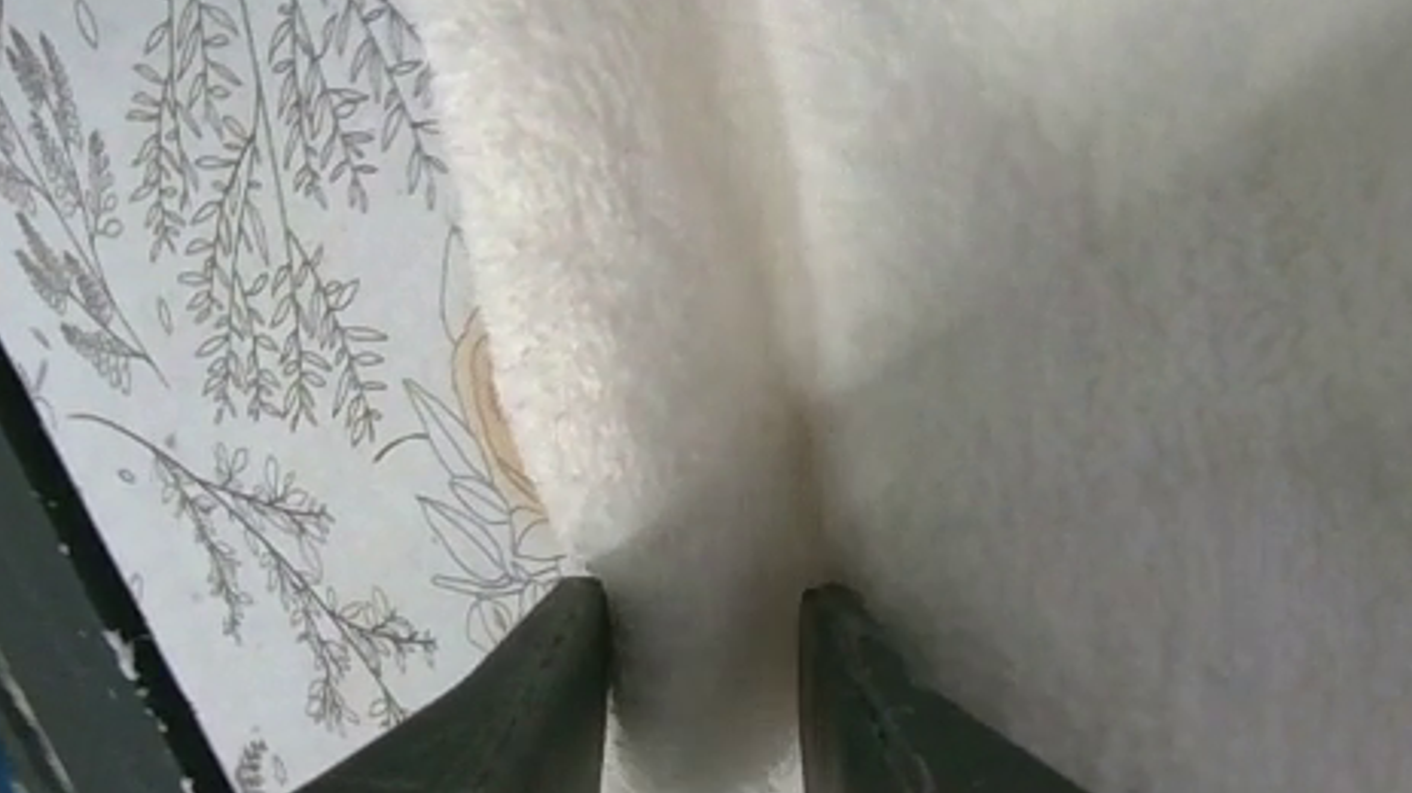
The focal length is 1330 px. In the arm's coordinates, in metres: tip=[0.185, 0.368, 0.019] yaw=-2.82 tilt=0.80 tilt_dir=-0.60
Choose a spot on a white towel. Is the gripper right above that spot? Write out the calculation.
White towel: at (1221, 135)
Going straight down, the gripper lands at: (700, 602)
Error right in the picture ≈ 0.050 m
Error up in the picture ≈ 0.053 m
Picture right, in the arm's axes = (cos(yaw), sin(yaw)) = (cos(-2.82), sin(-2.82)) = (-0.949, -0.316)
Picture up, in the arm's axes = (-sin(yaw), cos(yaw)) = (0.316, -0.949)
Move = error right × picture right + error up × picture up = 0.050 × (-0.949, -0.316) + 0.053 × (0.316, -0.949) = (-0.031, -0.066) m
Target = tip + move = (0.185, 0.368) + (-0.031, -0.066) = (0.154, 0.302) m
Length of the move = √((-0.031)² + (-0.066)²) = 0.073 m
Lined up (within 0.02 m)? 0.073 ≥ 0.02, so no
